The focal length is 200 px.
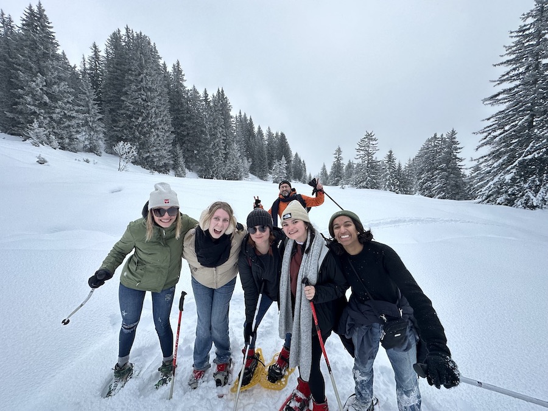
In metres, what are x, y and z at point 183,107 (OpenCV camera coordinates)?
(-13.07, -14.17, 29.55)

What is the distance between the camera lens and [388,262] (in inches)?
76.5

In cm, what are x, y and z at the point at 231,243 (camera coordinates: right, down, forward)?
(-52, 46, 247)

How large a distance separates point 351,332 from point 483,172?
17.9 metres

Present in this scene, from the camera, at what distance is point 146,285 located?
7.93 feet

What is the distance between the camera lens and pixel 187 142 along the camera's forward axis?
29.7 m

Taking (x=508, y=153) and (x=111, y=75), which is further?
(x=111, y=75)

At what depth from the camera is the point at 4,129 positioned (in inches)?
770

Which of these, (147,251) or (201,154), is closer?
(147,251)

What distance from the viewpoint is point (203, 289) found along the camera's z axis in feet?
8.36

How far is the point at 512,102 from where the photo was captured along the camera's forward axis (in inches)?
492

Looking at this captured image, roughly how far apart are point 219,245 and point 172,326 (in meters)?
2.35

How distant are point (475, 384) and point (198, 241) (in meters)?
2.95

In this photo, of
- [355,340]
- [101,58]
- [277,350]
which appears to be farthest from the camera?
[101,58]

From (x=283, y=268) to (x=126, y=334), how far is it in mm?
2150

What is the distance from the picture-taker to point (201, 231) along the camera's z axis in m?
2.40

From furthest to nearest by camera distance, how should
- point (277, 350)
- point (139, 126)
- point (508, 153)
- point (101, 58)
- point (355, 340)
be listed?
point (101, 58), point (139, 126), point (508, 153), point (277, 350), point (355, 340)

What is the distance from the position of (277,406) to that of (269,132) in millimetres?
54774

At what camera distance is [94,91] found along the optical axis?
2202 centimetres

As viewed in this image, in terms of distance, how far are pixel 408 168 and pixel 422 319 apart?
1752 inches

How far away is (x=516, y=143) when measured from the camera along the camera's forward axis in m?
11.9

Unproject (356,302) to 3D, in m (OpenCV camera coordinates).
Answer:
(0.84, 0.99, 2.08)

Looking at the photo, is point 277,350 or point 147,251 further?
point 277,350
